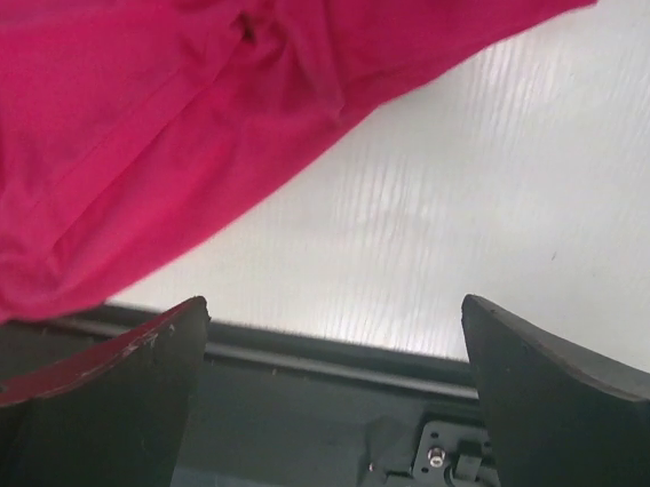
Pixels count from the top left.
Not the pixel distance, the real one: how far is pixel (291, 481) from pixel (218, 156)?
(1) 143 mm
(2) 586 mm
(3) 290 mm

3

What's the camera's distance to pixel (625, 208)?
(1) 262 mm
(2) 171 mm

1

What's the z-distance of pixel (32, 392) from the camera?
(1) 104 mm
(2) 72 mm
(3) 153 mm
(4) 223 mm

2

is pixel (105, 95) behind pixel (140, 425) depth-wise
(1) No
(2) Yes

2

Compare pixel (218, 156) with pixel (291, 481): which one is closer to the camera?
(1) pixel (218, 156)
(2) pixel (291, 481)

1

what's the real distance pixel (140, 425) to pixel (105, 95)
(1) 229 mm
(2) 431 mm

1

